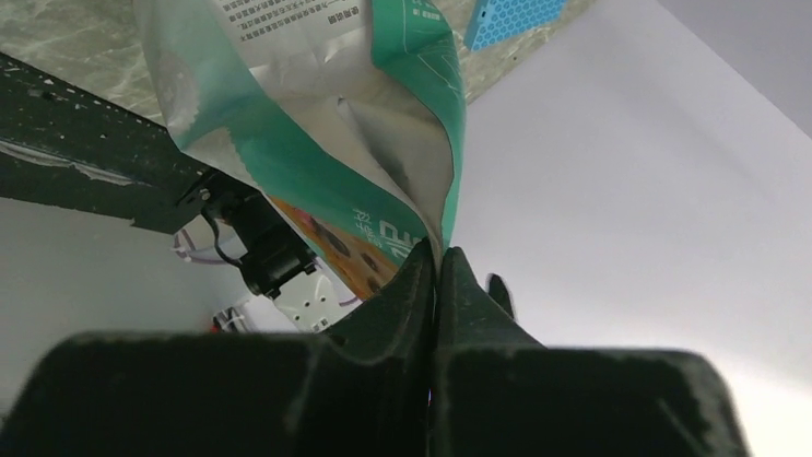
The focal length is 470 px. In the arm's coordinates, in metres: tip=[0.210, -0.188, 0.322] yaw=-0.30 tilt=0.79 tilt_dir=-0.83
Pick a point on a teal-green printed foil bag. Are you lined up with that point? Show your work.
Teal-green printed foil bag: at (295, 96)
Where the gripper would land, going straight down: (423, 230)
Gap right in the image ≈ -0.001 m
Gap up in the image ≈ -0.036 m (measured in the arm's xy plane; from this camera angle, the point appears above the landing spot)
Image right, in the arm's axes = (cos(yaw), sin(yaw)) = (cos(-0.30), sin(-0.30)) = (0.955, -0.296)
Image up, in the arm's axes = (-sin(yaw), cos(yaw)) = (0.296, 0.955)
Move = gap right × image right + gap up × image up = -0.001 × (0.955, -0.296) + (-0.036) × (0.296, 0.955) = (-0.012, -0.034) m
New position = tip + move = (0.210, -0.188) + (-0.012, -0.034) = (0.198, -0.222) m
Distance to move = √((-0.012)² + (-0.034)²) = 0.036 m
Lined up (within 0.02 m)? 0.036 ≥ 0.02, so no
